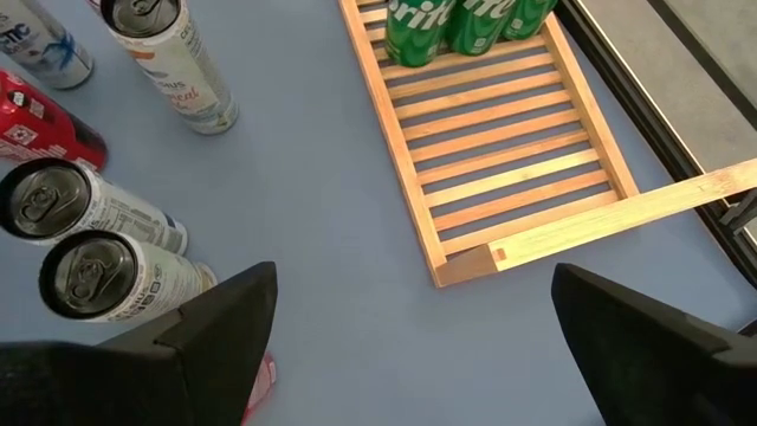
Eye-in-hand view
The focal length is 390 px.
**Question:** With a gradient filter shading the lower part of the frame, which of the green aluminium Sprite can at (406, 31) or the red can at (43, 131) receives heavier shading? Answer in JSON.
**Answer:** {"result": "the red can"}

**Question:** With y measured upward from the image's bottom edge, is the y of the red can at (43, 131) greater than the y of the green aluminium Sprite can at (406, 31)? Answer in JSON.
**Answer:** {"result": "no"}

**Question:** To get the red can at (43, 131) more centred, should the arm rotate the camera a bit left? Answer in JSON.
**Answer:** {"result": "yes"}

**Question:** From the camera's spot, on which side of the red can at (43, 131) should I tell someone to look for the green aluminium Sprite can at (406, 31), left or right? Answer in JSON.
**Answer:** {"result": "right"}

